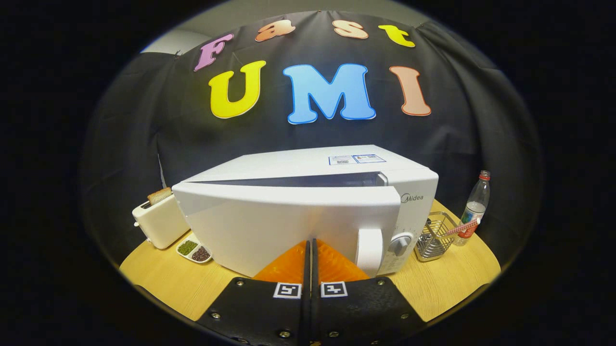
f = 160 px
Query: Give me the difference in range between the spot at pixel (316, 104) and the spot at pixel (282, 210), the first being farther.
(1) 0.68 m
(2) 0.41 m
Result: (2)
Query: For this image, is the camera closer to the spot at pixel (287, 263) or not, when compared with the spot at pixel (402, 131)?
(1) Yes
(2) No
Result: (1)
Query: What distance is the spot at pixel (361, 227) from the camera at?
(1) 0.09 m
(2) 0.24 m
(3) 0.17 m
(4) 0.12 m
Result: (4)
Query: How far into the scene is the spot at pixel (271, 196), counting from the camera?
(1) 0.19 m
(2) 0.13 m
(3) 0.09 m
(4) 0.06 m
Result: (2)
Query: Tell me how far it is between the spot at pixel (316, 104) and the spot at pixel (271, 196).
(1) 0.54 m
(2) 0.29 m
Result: (1)
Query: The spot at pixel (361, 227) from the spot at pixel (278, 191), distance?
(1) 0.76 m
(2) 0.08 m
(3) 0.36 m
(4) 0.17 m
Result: (2)
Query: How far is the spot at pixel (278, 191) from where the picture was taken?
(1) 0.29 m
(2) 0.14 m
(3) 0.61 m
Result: (2)
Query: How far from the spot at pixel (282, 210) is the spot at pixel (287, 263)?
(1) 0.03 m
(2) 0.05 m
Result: (2)
